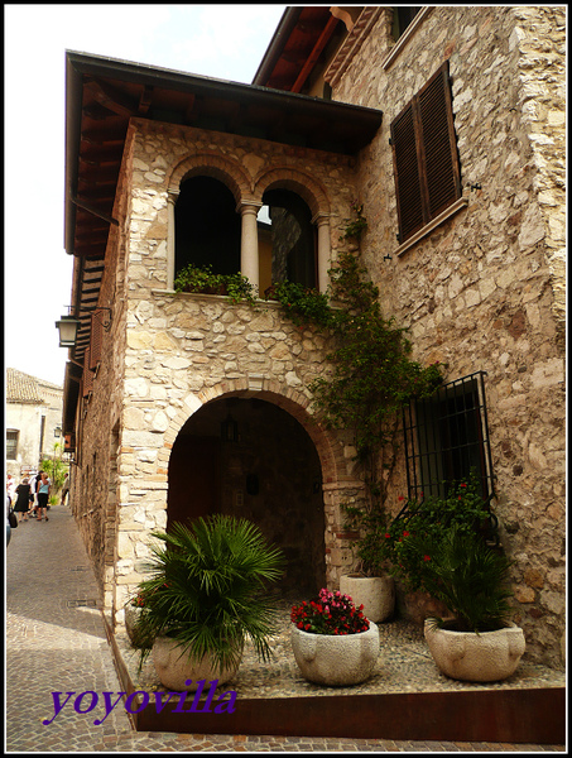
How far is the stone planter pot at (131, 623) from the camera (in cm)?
517.8
